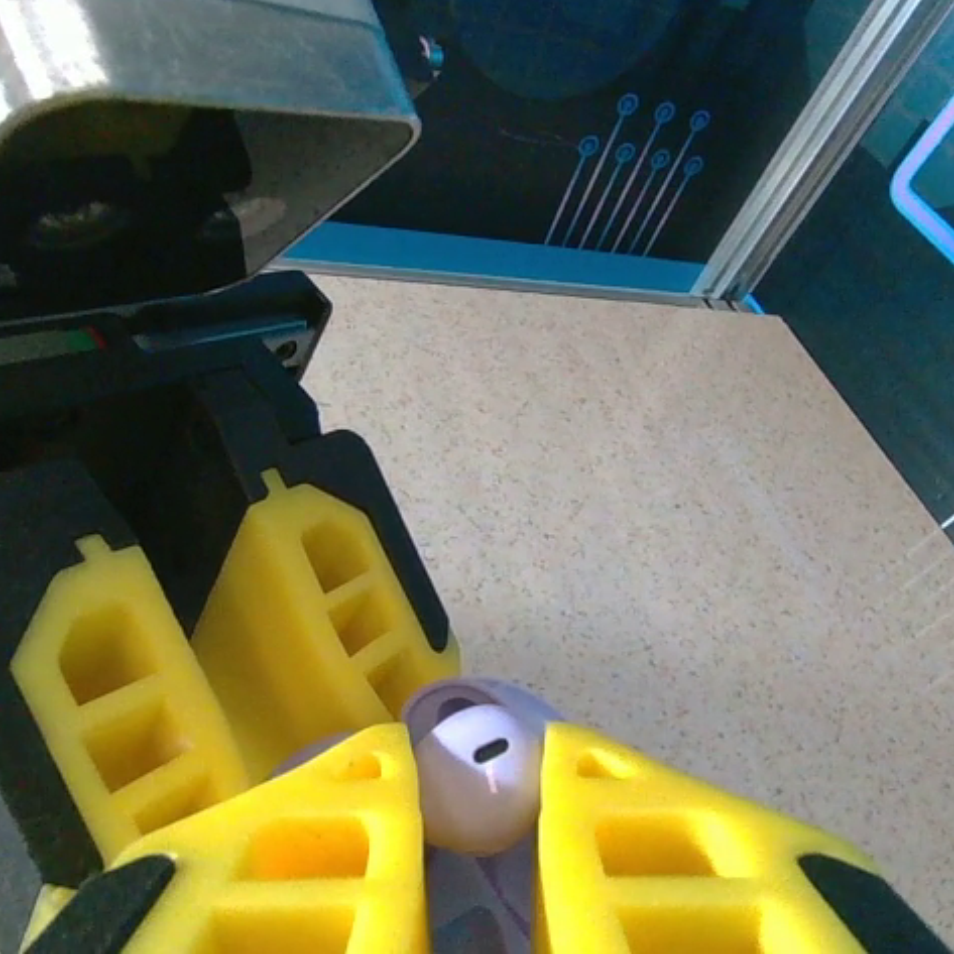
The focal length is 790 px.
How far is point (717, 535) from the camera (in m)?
0.527
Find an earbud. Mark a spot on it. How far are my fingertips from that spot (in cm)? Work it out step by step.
Where the fingertips would meet: at (480, 771), depth: about 9.3 cm
Earbud: at (477, 761), depth: about 8.3 cm
Forward = object depth - fingertip depth = 8.3 - 9.3 = -1.0 cm
Right of the fingertips: about -0.1 cm
Down from the fingertips: about -0.5 cm
Straight-line distance = sqrt(forward^2 + right^2 + down^2) = sqrt((-1.0)^2 + (-0.1)^2 + (-0.5)^2) = 1.1 cm
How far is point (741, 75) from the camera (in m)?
0.645
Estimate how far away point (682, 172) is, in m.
0.705
